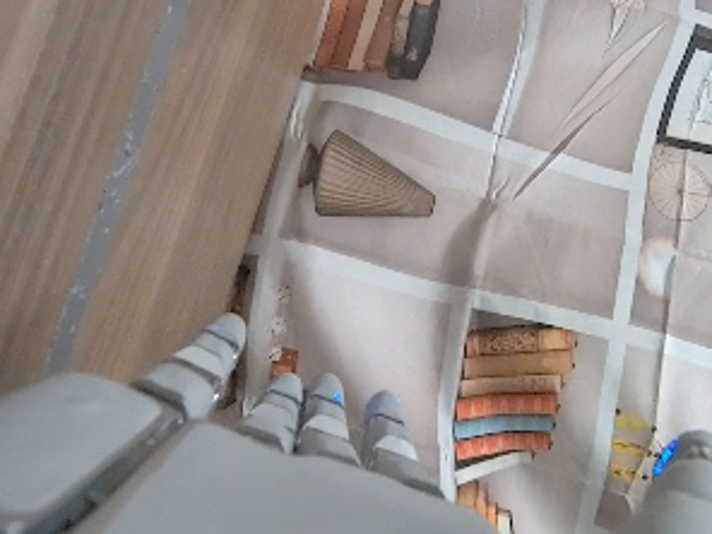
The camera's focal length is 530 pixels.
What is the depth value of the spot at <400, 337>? 51.7 centimetres.
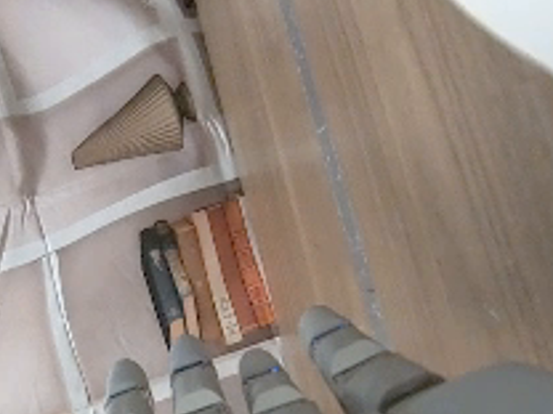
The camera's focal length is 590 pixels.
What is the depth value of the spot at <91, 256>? 55.9 centimetres.
